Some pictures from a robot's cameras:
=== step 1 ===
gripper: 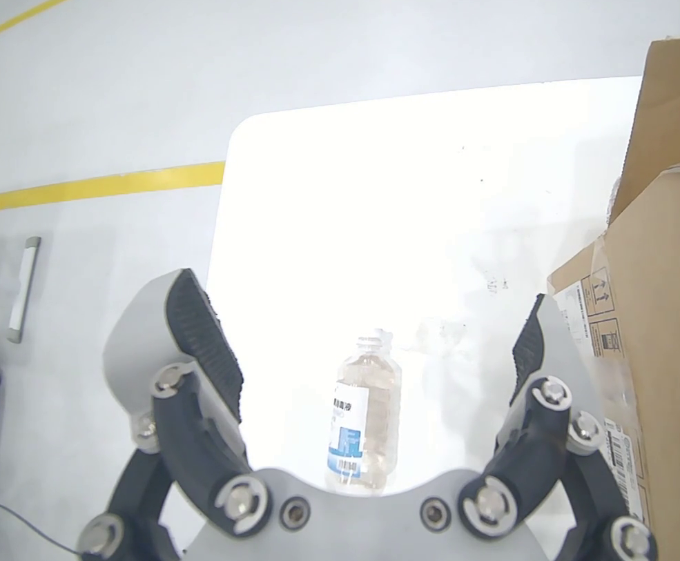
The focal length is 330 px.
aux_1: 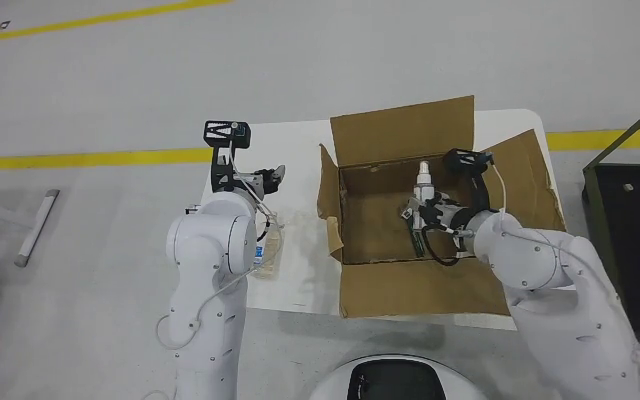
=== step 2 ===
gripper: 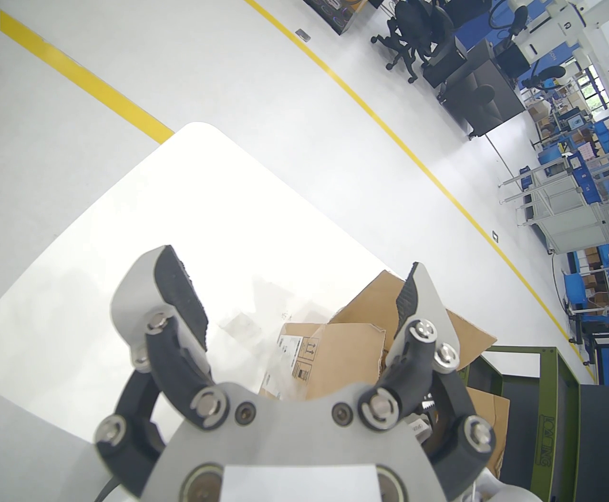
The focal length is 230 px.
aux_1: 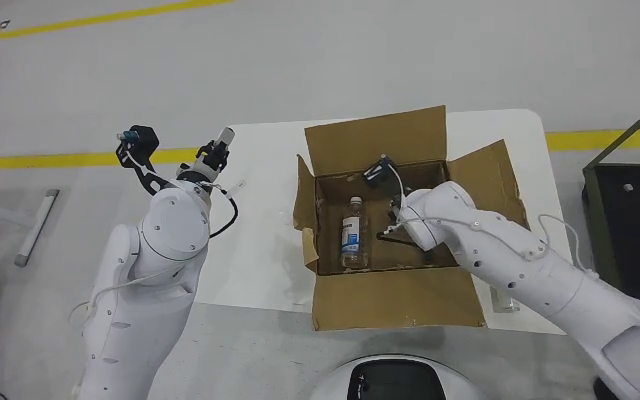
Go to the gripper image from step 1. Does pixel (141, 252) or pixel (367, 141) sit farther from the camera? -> Pixel (141, 252).
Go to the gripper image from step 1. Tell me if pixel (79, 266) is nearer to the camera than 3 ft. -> No.
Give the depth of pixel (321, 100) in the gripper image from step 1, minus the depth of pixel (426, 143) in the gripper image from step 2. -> -3.5 ft.
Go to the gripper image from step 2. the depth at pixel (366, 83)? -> 6.8 ft.
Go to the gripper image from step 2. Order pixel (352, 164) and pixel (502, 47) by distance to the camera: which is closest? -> Pixel (352, 164).
